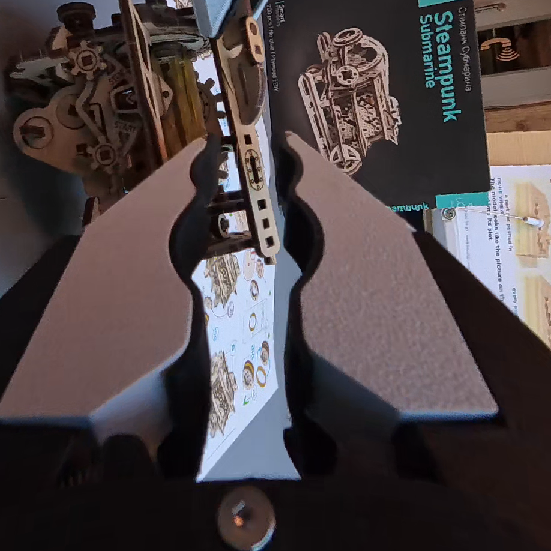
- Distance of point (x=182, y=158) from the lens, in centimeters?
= 11.4
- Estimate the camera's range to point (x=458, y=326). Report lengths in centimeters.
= 8.1
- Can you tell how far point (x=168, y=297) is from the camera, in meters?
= 0.083
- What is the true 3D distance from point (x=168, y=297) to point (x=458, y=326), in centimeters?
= 4.7
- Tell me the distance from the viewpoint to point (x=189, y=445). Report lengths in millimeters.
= 266
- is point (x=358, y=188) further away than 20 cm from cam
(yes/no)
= no
